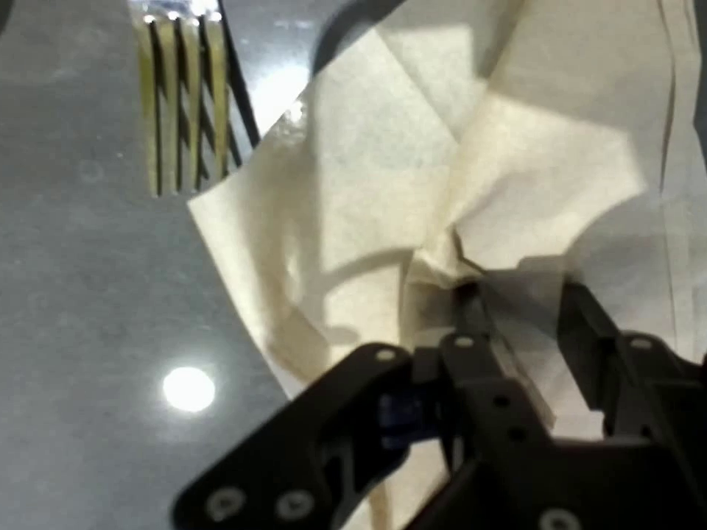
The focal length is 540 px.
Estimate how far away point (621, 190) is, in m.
0.158
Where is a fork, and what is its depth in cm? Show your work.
Location: (179, 26)
Endpoints: (140, 98), (227, 88)
Size in pixels = √((227 − 140)² + (98 − 88)²) = 88 px
True size ≈ 2.5 cm
Distance = focal length × true size / size in pixels = 540 × 2.5 / 88 = 15.3 cm
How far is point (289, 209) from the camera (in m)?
0.166
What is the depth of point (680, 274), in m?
0.171
